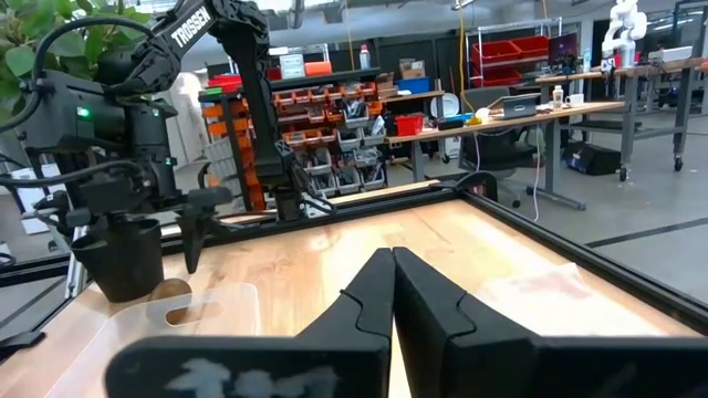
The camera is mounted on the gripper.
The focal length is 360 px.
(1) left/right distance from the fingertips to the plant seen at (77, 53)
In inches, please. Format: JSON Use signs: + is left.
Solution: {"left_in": 12.2}
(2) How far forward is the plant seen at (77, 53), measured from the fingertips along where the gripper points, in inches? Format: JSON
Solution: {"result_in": 12.3}
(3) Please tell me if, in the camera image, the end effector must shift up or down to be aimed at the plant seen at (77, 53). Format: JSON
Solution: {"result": "up"}
